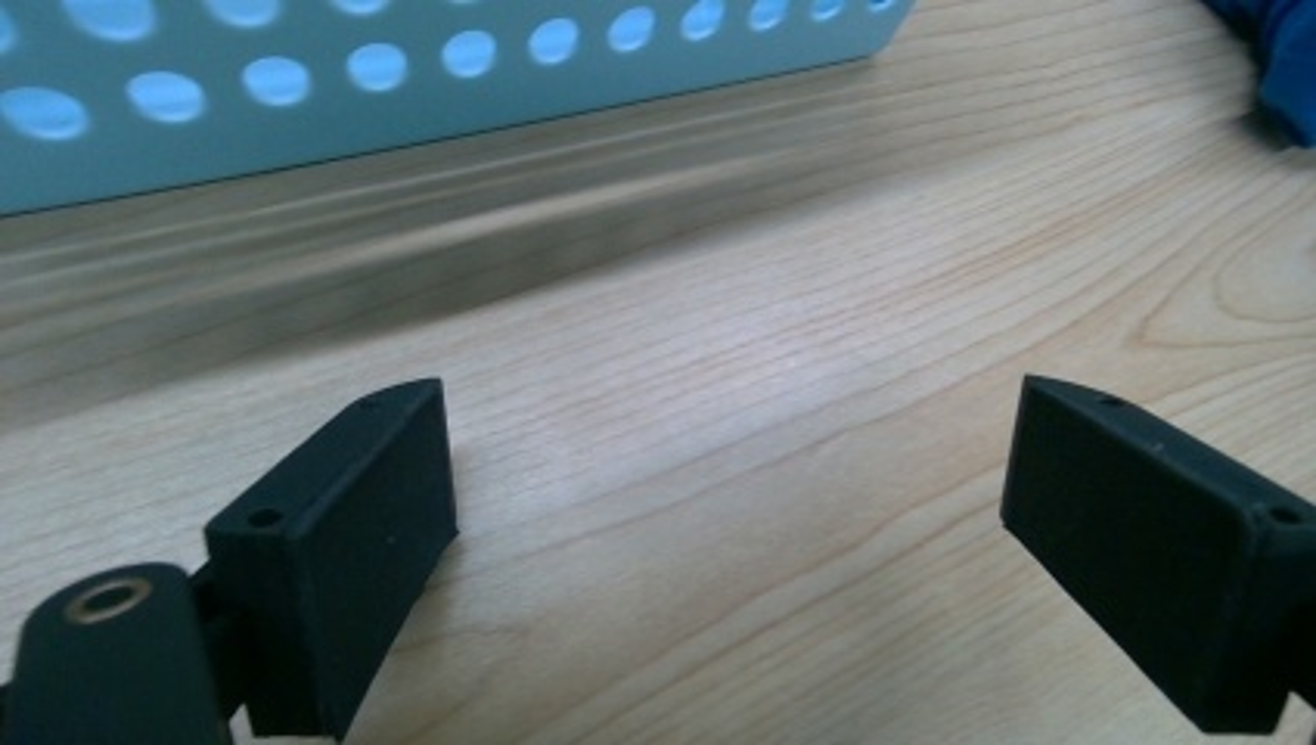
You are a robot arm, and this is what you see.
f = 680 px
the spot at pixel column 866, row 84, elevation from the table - 0.0 cm
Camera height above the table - 11.0 cm
